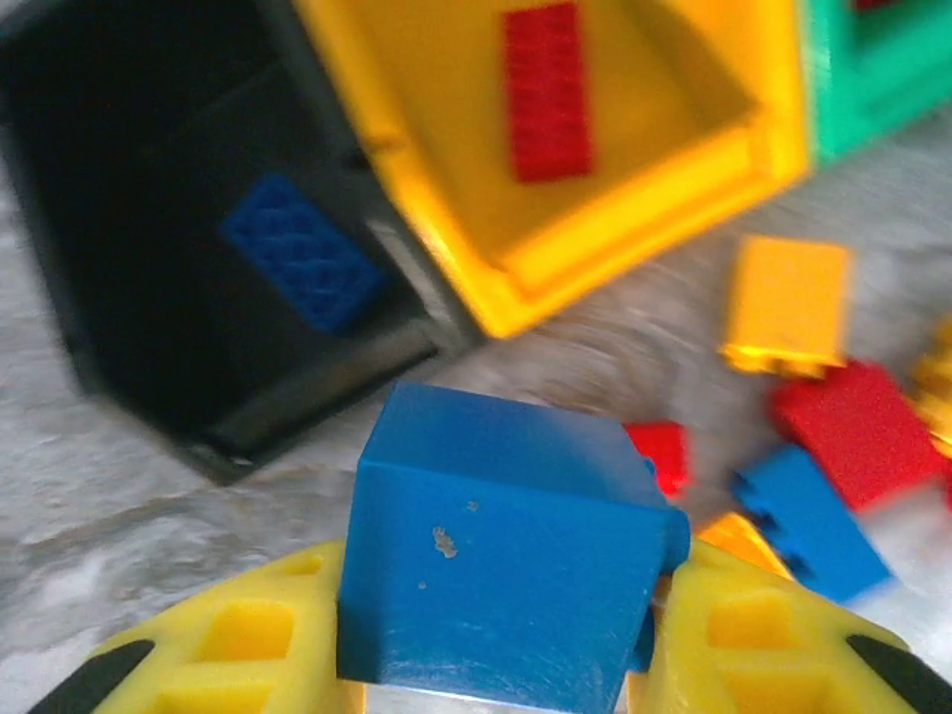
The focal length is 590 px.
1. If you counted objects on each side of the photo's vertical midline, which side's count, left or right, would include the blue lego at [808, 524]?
right
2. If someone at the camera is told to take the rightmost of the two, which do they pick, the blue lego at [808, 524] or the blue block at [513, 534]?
the blue lego
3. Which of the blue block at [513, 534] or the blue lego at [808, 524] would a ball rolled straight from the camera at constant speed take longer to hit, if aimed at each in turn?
the blue lego
